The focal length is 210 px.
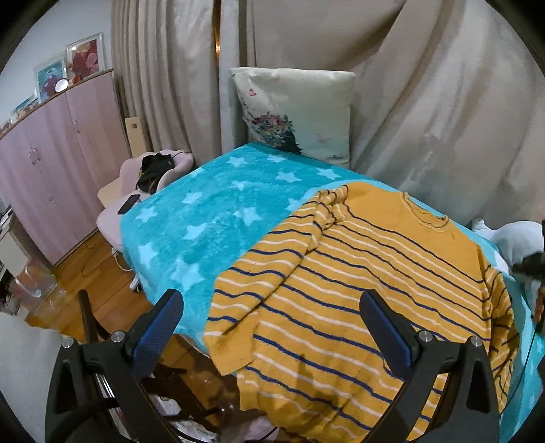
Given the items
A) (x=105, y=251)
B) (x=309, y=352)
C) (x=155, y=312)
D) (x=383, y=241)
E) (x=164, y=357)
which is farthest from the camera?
(x=105, y=251)

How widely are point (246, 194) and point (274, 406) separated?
0.39 meters

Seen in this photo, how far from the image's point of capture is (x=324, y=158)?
0.54 metres

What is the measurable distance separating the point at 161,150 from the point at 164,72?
526 mm

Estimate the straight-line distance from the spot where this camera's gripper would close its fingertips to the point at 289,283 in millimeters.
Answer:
161

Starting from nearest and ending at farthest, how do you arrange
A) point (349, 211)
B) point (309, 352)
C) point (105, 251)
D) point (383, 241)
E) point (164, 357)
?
point (309, 352)
point (383, 241)
point (349, 211)
point (164, 357)
point (105, 251)

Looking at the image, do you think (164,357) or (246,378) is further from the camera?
(164,357)

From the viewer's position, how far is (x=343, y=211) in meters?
0.39

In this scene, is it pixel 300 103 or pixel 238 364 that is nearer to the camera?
pixel 238 364

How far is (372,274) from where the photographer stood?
11.14 inches

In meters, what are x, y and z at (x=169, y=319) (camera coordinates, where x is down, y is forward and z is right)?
(0.043, 0.086, -0.049)

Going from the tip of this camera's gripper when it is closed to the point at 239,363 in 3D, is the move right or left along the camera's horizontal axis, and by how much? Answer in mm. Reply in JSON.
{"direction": "left", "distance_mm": 37}

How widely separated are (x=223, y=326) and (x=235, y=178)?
1.169ft

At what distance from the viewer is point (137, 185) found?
0.98 meters

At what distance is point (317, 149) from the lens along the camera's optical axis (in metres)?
0.52

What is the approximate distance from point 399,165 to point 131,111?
1.62 m

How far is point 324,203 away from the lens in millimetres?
368

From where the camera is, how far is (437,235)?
34.5 centimetres

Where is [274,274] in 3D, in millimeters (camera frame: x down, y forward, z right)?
(58, 268, 3)

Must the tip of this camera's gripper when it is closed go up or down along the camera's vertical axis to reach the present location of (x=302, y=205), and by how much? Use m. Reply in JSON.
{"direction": "up", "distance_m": 0.080}

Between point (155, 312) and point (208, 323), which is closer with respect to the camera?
point (155, 312)

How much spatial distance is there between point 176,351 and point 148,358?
3.365 feet

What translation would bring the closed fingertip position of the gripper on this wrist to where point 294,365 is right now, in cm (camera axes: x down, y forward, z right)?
(12.0, 7.4, 2.6)

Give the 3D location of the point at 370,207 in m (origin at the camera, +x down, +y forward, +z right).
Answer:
(-0.046, 0.401, 0.205)

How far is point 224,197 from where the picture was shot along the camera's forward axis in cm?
43.6

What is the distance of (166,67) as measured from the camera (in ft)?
2.24

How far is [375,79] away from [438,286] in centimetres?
46.2
